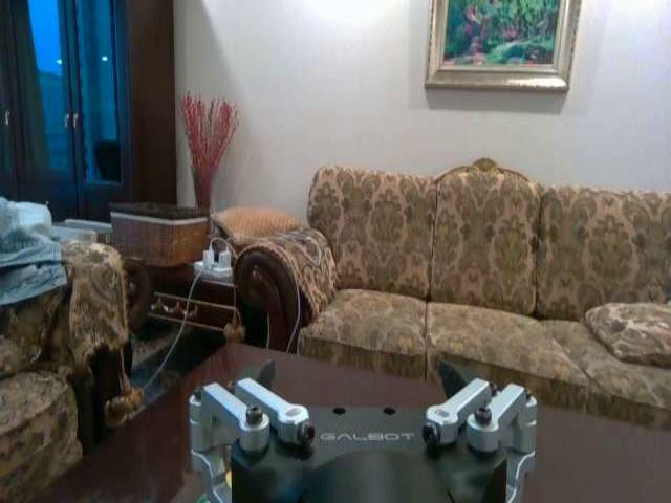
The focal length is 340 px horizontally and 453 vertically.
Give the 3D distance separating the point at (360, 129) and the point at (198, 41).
4.2 feet.
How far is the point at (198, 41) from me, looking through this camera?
7.9 feet.
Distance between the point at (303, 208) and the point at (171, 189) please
3.3 feet.
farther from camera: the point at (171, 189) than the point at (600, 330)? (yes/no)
Yes.
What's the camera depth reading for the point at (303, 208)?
7.7 feet.
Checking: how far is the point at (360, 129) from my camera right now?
7.3 feet.
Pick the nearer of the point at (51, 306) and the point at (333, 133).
The point at (51, 306).
